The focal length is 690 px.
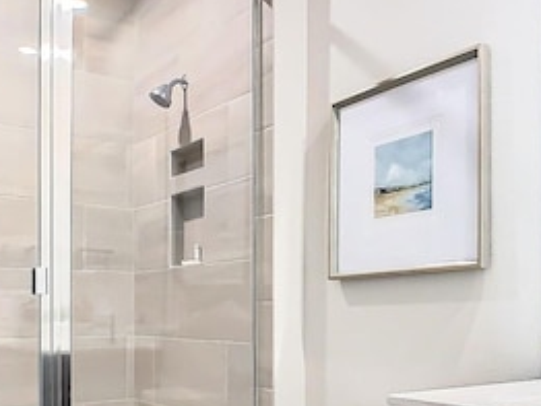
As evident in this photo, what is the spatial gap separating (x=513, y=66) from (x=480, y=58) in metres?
0.09

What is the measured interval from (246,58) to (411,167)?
2.75 ft

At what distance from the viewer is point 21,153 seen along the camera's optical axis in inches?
99.9

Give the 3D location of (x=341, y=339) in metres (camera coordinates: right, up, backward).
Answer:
(0.23, -0.44, -2.15)

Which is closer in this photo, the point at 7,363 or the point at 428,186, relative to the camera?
the point at 428,186

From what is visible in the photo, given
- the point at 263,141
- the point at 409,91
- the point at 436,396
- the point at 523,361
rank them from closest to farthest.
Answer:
the point at 436,396 → the point at 523,361 → the point at 409,91 → the point at 263,141

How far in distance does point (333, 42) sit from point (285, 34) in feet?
0.65

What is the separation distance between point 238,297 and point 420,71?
38.6 inches

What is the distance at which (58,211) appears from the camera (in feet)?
7.02

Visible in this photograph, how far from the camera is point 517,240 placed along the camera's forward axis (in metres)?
1.71

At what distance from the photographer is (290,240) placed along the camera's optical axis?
2357 millimetres

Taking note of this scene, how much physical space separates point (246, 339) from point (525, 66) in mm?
1236

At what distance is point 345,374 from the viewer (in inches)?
83.2

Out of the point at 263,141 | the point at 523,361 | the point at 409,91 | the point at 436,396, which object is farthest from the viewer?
the point at 263,141

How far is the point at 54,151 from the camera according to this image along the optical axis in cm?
218

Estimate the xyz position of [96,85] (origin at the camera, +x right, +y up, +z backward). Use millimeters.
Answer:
(-660, 429, -2712)

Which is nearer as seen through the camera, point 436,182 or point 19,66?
point 436,182

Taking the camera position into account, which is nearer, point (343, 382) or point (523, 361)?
point (523, 361)

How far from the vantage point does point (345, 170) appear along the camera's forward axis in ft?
7.19

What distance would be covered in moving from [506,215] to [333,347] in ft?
2.38

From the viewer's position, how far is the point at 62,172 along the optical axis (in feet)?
7.13

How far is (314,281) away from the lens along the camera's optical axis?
2301 mm

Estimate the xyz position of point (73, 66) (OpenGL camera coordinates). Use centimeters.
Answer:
(-64, 43, -233)
